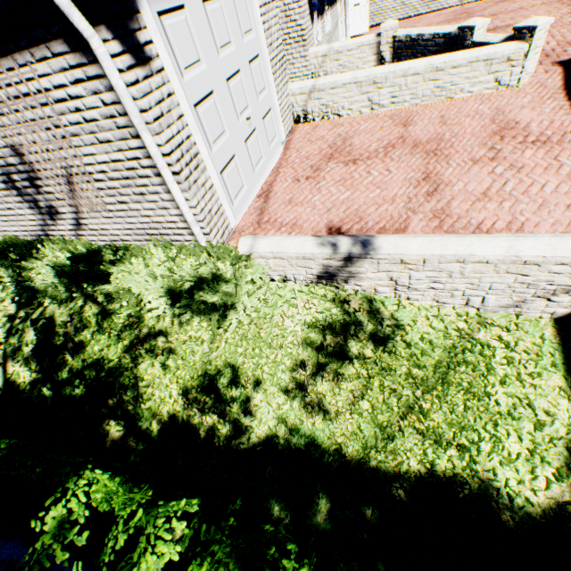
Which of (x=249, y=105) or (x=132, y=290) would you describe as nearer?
(x=132, y=290)

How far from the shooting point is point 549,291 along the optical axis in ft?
10.9

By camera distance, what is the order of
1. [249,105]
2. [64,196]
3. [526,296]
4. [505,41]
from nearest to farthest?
[526,296]
[64,196]
[249,105]
[505,41]

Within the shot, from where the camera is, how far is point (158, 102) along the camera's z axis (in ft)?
10.3

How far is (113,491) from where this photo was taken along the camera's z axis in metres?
2.25

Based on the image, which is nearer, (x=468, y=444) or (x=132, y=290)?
(x=468, y=444)

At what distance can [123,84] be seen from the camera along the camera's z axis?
2.77 meters

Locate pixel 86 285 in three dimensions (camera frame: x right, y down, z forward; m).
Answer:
(-3.27, 0.01, 4.70)

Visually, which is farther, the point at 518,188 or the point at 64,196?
the point at 518,188

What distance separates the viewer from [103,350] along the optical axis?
442 centimetres

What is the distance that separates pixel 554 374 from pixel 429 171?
3.65 meters

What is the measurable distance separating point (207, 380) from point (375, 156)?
5.32 m

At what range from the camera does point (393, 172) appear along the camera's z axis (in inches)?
215

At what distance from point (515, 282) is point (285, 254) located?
2787 mm

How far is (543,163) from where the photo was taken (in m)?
4.75

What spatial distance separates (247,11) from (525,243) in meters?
5.74

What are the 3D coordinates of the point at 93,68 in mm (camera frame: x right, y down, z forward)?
(-1882, -2127, 2795)

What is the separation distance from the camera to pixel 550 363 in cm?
335

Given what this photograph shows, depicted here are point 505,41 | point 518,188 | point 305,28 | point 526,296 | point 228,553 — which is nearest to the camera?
point 228,553

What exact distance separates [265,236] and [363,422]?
2730mm

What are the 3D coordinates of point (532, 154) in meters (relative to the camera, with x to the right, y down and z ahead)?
(4.22, -2.24, 4.88)

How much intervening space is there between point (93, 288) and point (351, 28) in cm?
1678

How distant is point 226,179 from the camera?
461 centimetres
